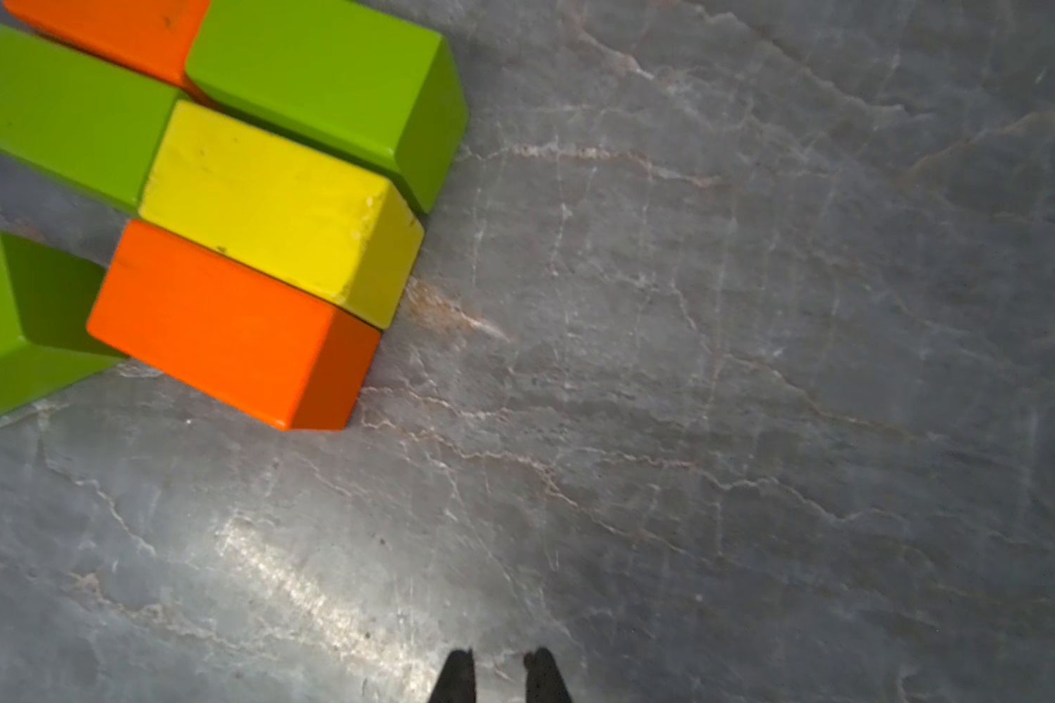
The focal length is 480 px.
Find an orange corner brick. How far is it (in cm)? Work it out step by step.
Pixel: (229, 330)
Edge pixels: (206, 393), (260, 273)
Apparent size = √((260 - 206)² + (393 - 273)²) = 132 px
Real size ≈ 2.9 cm
Distance = focal length · real size / apparent size = 480 · 2.9 / 132 = 10.5 cm
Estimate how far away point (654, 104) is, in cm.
13.3
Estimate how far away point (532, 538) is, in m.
0.130
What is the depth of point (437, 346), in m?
0.136
